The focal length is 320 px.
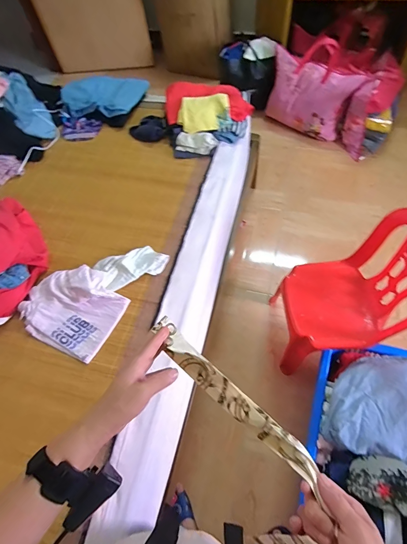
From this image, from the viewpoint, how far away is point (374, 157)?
5.919 feet

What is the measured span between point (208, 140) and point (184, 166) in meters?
0.12

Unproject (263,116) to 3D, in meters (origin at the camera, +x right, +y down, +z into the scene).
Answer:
(0.371, -0.964, 1.990)

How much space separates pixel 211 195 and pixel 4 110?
2.897 ft

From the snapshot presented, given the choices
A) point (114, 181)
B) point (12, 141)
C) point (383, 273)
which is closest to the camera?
point (383, 273)

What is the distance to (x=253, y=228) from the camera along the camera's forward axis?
1.63 m

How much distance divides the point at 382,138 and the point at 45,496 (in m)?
2.07

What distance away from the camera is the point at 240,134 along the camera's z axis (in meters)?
1.22

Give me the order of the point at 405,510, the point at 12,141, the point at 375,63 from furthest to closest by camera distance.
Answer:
the point at 375,63 > the point at 12,141 > the point at 405,510

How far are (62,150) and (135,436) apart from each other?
3.633ft

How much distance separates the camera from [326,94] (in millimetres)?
1710

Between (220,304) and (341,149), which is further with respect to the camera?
(341,149)

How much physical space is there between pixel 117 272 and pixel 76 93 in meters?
0.88

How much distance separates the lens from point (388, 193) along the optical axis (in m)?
1.70

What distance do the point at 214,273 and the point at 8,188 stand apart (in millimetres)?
836

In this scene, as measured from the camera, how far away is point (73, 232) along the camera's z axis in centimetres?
107.9

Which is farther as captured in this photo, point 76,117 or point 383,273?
point 76,117

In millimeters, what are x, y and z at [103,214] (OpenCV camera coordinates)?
(-342, -196, 1092)

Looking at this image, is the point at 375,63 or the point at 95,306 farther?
the point at 375,63

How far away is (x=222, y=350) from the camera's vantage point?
147.5 centimetres

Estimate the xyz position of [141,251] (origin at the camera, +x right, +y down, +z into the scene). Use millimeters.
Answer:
(-190, -61, 976)

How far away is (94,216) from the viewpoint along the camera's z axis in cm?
109.6

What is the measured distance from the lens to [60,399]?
84.7cm
